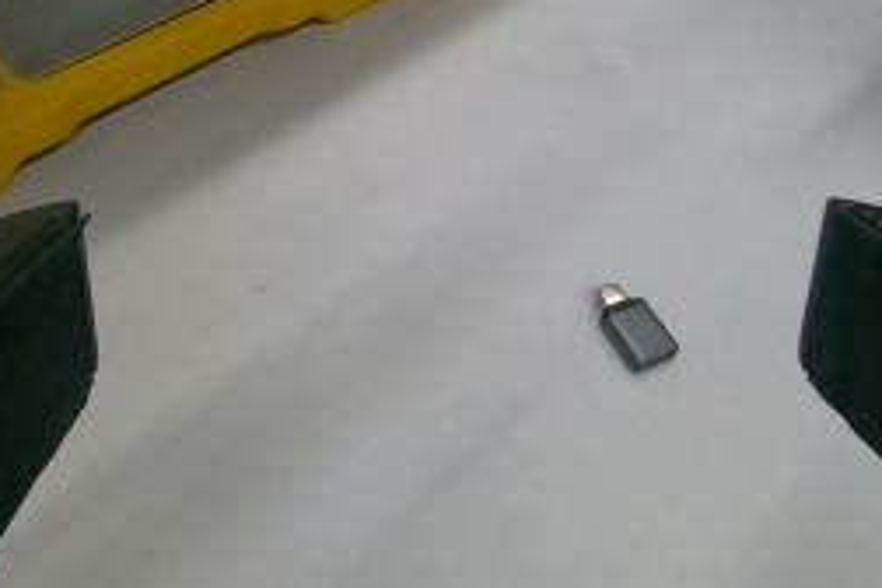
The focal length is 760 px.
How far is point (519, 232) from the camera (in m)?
0.242
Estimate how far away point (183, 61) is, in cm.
27.6
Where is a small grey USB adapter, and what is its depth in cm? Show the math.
Location: (645, 344)
Edge pixels: (607, 288), (657, 363)
Apparent span = sqrt((657 - 607)^2 + (363 - 288)^2) = 90 px
Physical span ≈ 2.6 cm
Depth = focal length * physical span / apparent span = 760 * 2.6 / 90 = 22.0 cm
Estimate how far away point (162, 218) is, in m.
0.242
